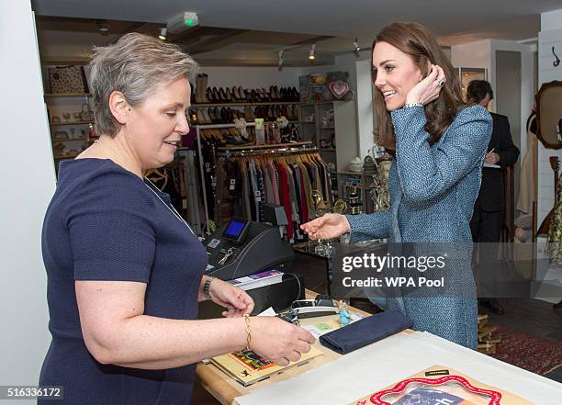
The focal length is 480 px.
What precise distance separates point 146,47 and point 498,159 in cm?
380

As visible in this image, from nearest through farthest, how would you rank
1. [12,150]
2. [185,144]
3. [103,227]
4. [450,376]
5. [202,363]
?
1. [103,227]
2. [450,376]
3. [202,363]
4. [12,150]
5. [185,144]

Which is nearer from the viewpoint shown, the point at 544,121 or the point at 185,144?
the point at 544,121

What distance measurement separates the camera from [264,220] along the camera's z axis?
7.09 ft

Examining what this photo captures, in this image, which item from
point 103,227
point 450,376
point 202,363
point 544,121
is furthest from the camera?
point 544,121

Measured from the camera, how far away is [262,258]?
191cm

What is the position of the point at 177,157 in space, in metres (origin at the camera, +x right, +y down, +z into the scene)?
(-1.54, -0.67, 7.21)

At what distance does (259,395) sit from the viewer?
1160 millimetres

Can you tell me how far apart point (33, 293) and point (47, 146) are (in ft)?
1.83

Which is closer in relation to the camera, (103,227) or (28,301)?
(103,227)

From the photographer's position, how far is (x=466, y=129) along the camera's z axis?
1350 millimetres

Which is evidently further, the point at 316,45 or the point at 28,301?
the point at 316,45

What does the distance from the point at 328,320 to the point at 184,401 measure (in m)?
0.64

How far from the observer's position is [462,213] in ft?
4.74

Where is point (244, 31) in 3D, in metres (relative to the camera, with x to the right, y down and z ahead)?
(-0.45, -2.13, 6.02)

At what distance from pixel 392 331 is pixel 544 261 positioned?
4.33 m

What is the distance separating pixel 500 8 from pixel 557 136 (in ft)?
4.26

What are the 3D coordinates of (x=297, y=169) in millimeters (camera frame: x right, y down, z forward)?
(215, -442, 6461)

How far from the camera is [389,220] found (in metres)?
1.65

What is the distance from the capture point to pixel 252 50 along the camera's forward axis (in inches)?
313

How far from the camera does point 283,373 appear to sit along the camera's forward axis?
1271 mm

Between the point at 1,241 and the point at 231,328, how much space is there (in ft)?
4.13

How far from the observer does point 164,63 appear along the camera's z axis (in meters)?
0.98
